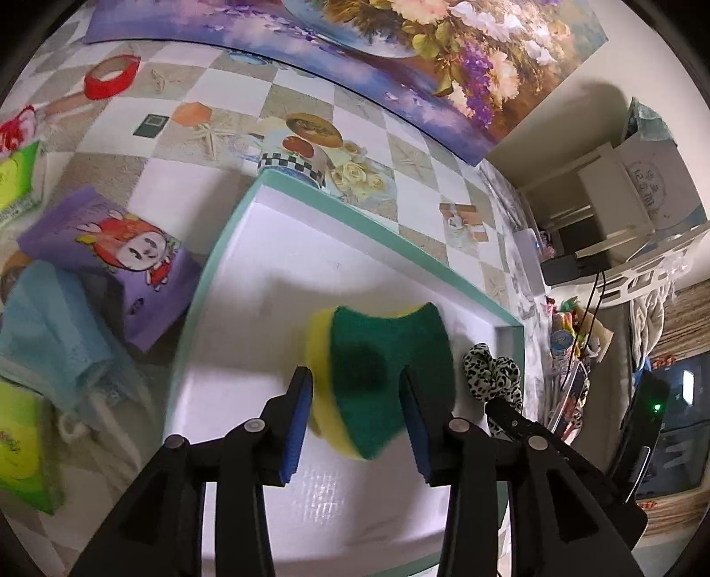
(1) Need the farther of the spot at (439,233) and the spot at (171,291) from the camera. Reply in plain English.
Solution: I think the spot at (439,233).
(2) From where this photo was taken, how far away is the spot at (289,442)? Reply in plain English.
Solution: It's roughly 2.8 in from the lens.
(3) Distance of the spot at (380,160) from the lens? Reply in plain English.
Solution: The depth is 9.1 in.
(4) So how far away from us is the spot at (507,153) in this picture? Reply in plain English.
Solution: That's 16.8 in.
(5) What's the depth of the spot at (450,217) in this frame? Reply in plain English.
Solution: Estimated at 10.8 in.
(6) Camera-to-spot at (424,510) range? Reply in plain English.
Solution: Somewhere near 6.6 in.
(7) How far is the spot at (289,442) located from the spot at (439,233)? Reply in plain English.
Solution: Roughly 9.3 in in a straight line.
